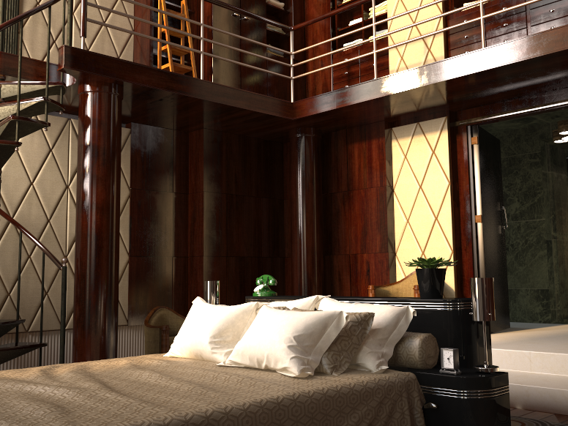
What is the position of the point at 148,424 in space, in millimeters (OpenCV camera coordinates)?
(-380, 590, 1836)

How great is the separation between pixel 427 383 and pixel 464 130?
11.0 ft

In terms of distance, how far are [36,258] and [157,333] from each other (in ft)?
3.82

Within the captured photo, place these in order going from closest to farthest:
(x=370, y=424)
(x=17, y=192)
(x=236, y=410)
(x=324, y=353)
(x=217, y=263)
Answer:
(x=236, y=410) → (x=370, y=424) → (x=324, y=353) → (x=17, y=192) → (x=217, y=263)

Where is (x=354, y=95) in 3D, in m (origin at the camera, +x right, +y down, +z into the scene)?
(0.59, -0.98, 5.40)

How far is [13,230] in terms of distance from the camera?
5.13 m

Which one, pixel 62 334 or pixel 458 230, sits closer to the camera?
pixel 62 334

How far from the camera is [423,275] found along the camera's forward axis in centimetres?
314

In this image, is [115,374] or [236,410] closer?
[236,410]

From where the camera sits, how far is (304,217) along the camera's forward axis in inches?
242

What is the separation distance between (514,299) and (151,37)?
4457 mm

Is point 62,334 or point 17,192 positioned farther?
point 17,192

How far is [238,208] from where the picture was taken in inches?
253

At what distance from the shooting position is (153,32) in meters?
5.88

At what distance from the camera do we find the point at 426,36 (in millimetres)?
4958

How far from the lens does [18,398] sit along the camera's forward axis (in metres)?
2.20

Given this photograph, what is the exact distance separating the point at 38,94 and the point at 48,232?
1196 millimetres

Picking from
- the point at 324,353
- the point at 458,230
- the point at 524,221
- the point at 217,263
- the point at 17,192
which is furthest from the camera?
the point at 524,221

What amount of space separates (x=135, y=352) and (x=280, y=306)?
9.34ft

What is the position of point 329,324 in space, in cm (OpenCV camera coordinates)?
(19, 46, 270)

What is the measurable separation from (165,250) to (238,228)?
2.50ft

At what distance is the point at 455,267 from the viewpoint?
18.0 feet

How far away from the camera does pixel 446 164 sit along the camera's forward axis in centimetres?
558
